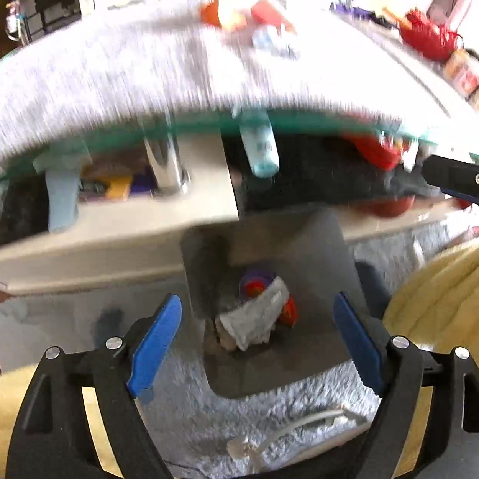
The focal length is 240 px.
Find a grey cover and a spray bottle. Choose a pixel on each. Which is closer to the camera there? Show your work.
Grey cover: at (104, 75), depth ≈ 12.2 cm
Spray bottle: at (258, 151), depth ≈ 29.0 cm
Depths: 12.2 < 29.0
Closer: grey cover
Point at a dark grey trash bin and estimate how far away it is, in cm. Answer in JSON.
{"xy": [319, 255], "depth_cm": 27.0}
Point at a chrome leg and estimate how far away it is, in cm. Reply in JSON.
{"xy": [166, 166], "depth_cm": 23.2}
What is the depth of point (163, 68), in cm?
13.1
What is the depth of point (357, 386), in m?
0.413
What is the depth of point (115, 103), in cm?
11.0
